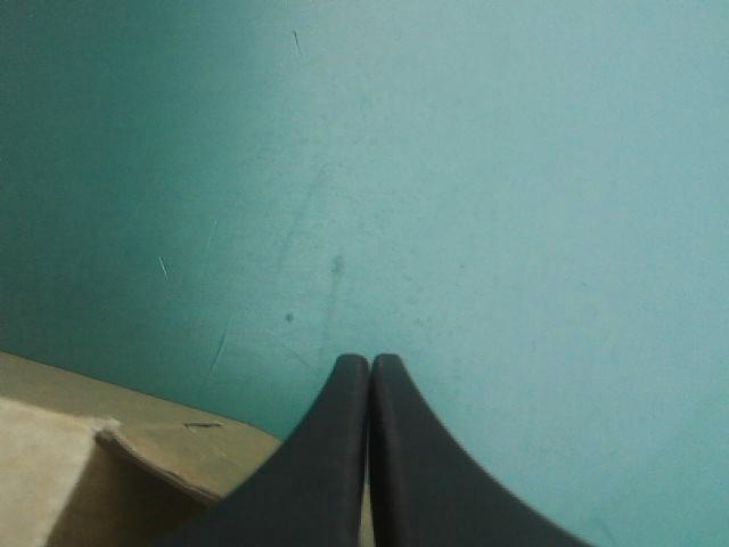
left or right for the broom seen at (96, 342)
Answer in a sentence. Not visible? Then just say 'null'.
null
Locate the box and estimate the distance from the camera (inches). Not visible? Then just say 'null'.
(67, 479), 5 in
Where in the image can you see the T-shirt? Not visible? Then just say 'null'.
null
